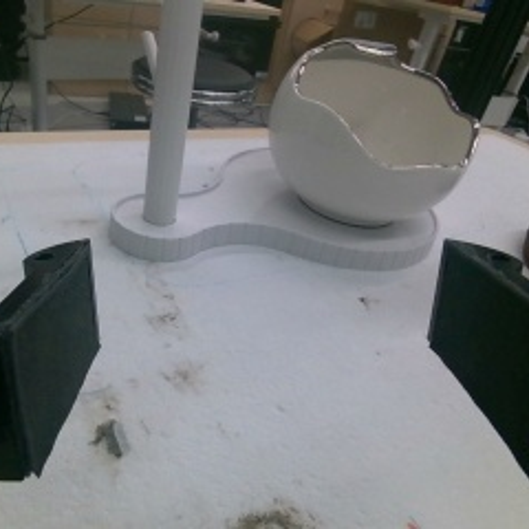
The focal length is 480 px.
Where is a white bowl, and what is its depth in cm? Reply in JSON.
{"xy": [373, 135], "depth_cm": 37.1}
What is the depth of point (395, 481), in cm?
18.5
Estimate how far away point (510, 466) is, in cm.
20.0
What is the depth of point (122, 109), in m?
2.239
